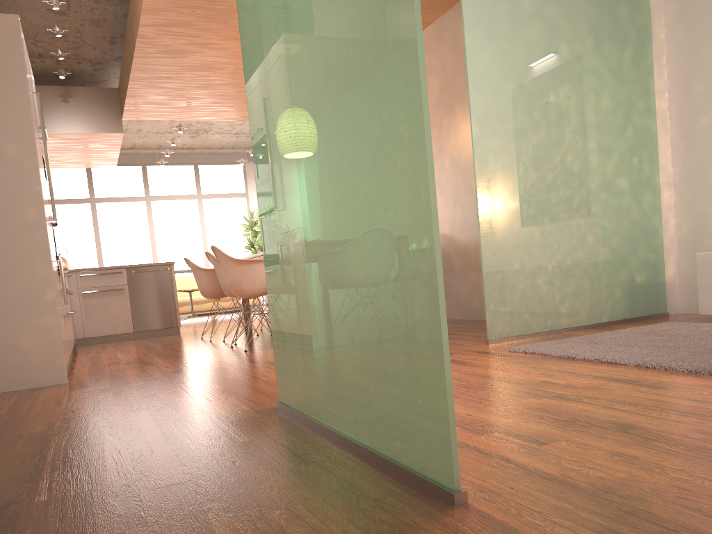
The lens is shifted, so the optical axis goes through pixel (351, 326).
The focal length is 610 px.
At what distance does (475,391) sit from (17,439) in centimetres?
179

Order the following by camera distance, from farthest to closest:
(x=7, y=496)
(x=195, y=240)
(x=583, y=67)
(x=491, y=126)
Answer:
1. (x=195, y=240)
2. (x=583, y=67)
3. (x=491, y=126)
4. (x=7, y=496)

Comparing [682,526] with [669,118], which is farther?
[669,118]

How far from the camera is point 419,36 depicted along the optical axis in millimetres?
1225

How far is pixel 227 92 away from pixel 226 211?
5.78 meters

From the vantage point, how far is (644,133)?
14.1ft

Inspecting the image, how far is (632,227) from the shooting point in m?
4.29

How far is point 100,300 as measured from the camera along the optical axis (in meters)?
7.21

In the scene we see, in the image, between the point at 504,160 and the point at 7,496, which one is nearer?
the point at 7,496

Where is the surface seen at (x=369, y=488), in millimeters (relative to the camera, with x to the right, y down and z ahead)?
(42, 382, 1449)

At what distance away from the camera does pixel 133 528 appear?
1.34 metres

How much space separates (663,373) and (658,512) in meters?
1.46

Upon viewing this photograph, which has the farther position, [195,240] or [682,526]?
[195,240]

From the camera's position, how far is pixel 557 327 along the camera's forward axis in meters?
4.06

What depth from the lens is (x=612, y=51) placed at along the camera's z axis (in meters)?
4.17

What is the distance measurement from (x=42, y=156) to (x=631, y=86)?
428 cm

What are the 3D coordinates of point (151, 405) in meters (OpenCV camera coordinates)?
(-0.93, 0.36, 2.84)

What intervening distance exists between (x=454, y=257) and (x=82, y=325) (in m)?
4.35

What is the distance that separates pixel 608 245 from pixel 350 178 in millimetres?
3160

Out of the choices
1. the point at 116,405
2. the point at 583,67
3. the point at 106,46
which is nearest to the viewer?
the point at 116,405

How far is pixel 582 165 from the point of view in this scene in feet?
13.4

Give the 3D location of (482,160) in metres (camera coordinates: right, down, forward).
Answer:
(0.81, -1.02, 3.79)

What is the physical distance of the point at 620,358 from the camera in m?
2.78
